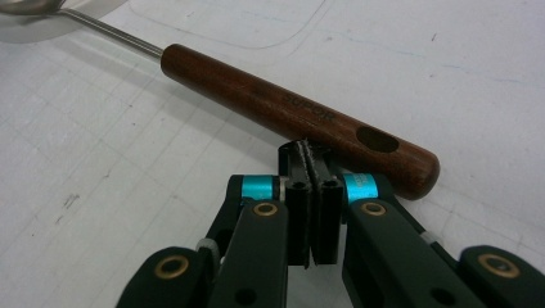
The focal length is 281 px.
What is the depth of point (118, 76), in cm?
16.6
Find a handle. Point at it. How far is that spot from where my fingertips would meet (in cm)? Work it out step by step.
Where the fingertips would meet: at (294, 169), depth ~ 11.2 cm
Handle: at (290, 109), depth ~ 10.7 cm
Forward = object depth - fingertip depth = 10.7 - 11.2 = -0.5 cm
Right of the fingertips ~ -0.2 cm
Down from the fingertips ~ -2.3 cm
Total distance = sqrt(forward**2 + right**2 + down**2) = sqrt((-0.5)**2 + (-0.2)**2 + (-2.3)**2) = 2.4 cm
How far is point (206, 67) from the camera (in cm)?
12.4
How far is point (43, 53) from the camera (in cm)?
19.7
